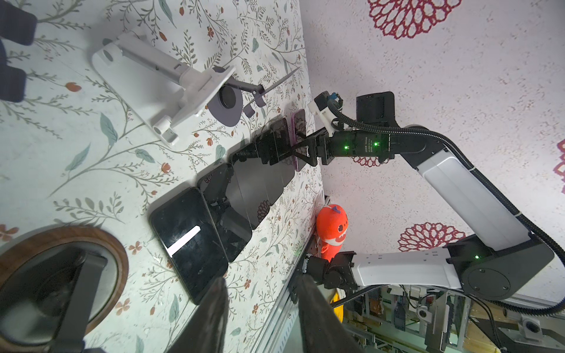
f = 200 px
<question>Can you tell me which is farther away, point x=432, y=63 or point x=101, y=248?</question>
<answer>Point x=432, y=63</answer>
<question>Distance of point x=499, y=141 from the lens (centimetres)? Roughly is fine.</question>
<answer>52 centimetres</answer>
<question>depth of point x=334, y=45
Give it in centimetres. Roughly is fine.</question>
<answer>61 centimetres</answer>
<question>Camera-to-point x=330, y=25 range (centimetres)? Roughly is fine.</question>
<answer>59 centimetres</answer>
